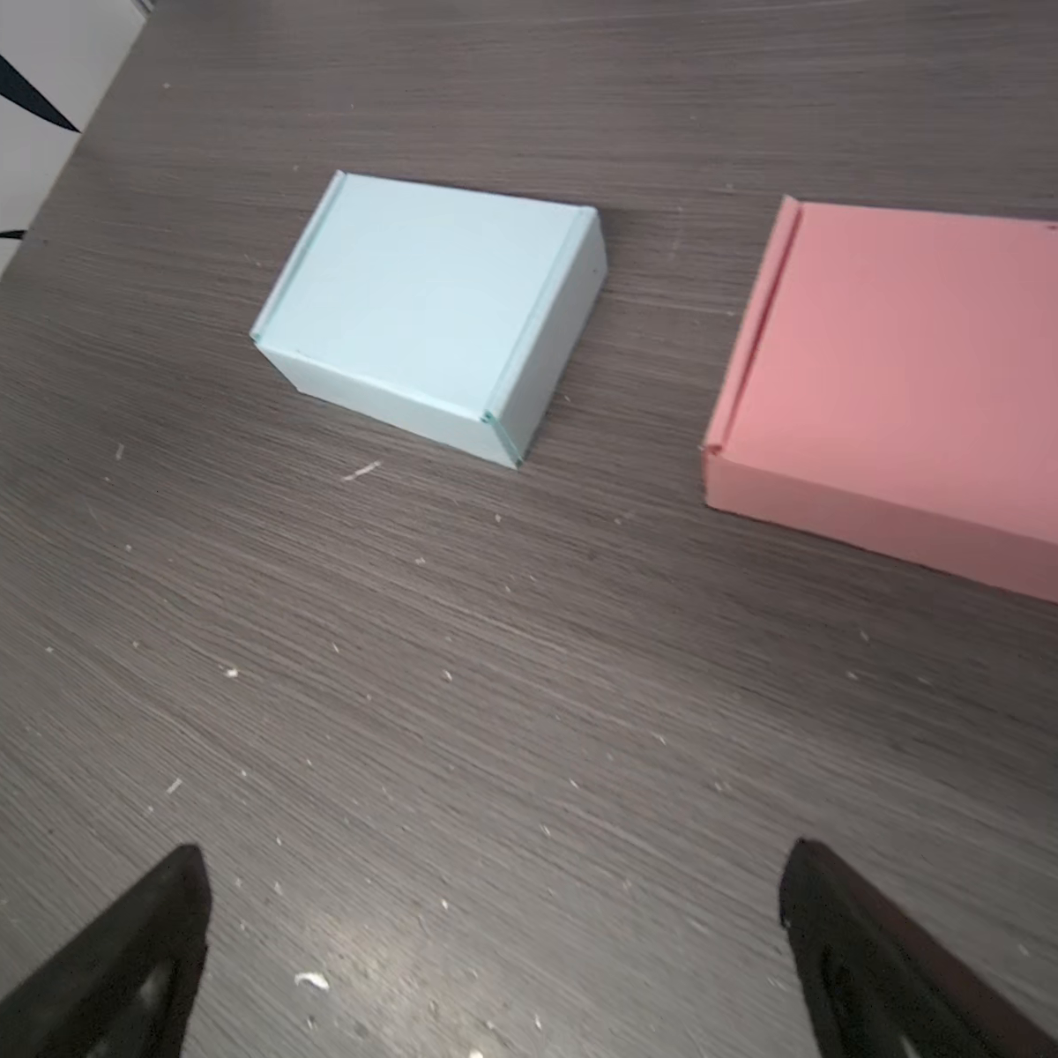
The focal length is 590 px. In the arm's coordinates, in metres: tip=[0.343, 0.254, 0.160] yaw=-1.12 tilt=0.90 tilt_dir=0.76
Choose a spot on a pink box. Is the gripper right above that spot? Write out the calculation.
Pink box: pixel (1046, 409)
Spot straight below the gripper: (652, 822)
Error right in the picture ≈ 0.134 m
Error up in the picture ≈ 0.111 m
Picture right, in the arm's axes = (cos(yaw), sin(yaw)) = (cos(-1.12), sin(-1.12)) = (0.436, -0.900)
Picture up, in the arm's axes = (-sin(yaw), cos(yaw)) = (0.900, 0.436)
Move = error right × picture right + error up × picture up = 0.134 × (0.436, -0.900) + 0.111 × (0.900, 0.436) = (0.158, -0.072) m
Target = tip + move = (0.343, 0.254) + (0.158, -0.072) = (0.501, 0.182) m
Length of the move = √(0.158² + (-0.072)²) = 0.174 m
Lined up (within 0.02 m)? 0.174 ≥ 0.02, so no
